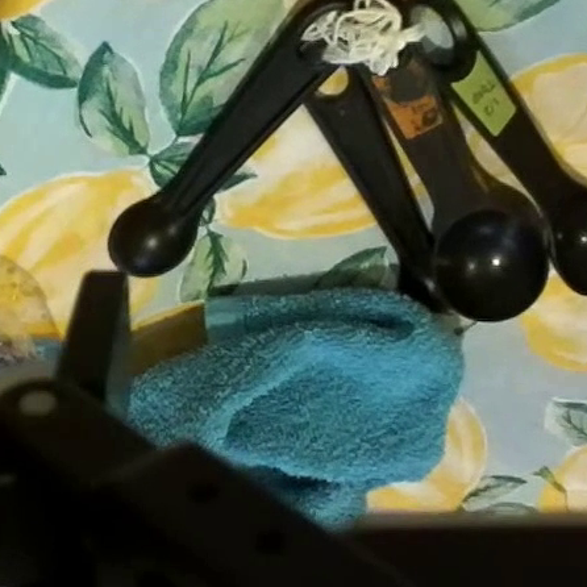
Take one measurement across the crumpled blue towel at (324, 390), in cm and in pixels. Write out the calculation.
Actual span ~ 10.3 cm
Edge pixels: (207, 334), (444, 448)
Span in pixels = sqrt((444 - 207)**2 + (448 - 334)**2) = 263 px
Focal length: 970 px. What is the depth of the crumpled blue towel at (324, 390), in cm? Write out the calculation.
Distance = focal length * actual span / span in pixels = 970 * 10.3 / 263 = 38.0 cm
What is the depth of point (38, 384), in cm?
11.8
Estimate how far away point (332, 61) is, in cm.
31.0
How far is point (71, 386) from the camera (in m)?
0.12
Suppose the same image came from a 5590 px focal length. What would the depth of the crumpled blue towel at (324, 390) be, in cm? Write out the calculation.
Distance = focal length * actual span / span in pixels = 5590 * 10.3 / 263 = 218.9 cm
